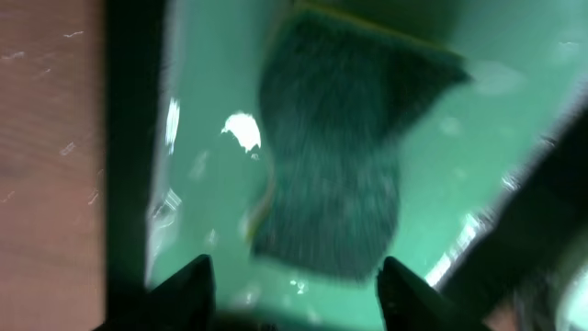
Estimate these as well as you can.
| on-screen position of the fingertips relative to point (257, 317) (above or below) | above |
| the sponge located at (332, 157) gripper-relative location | 1.6 centimetres right; 2.0 centimetres up; 4.4 centimetres forward |
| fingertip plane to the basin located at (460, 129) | 6.2 centimetres |
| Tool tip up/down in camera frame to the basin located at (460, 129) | up |
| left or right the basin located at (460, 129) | right |
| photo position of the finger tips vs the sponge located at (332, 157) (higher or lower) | lower |
